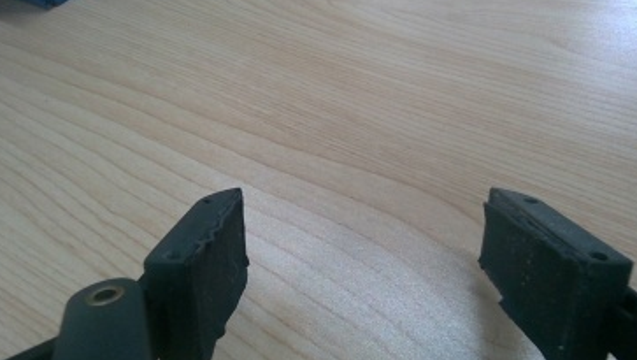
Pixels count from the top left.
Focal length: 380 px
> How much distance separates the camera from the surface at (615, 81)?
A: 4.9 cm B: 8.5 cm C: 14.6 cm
C
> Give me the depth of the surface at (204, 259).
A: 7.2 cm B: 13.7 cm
A
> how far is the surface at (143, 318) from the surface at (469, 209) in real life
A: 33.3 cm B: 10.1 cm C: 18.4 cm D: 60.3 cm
B
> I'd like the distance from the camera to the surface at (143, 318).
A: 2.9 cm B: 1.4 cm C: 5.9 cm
C
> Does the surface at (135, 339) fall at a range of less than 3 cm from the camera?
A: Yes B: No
B
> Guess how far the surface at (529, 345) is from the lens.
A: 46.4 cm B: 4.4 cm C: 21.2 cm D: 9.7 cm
D
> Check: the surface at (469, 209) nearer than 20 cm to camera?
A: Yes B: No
A
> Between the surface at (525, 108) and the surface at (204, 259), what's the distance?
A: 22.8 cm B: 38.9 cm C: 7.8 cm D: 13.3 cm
D
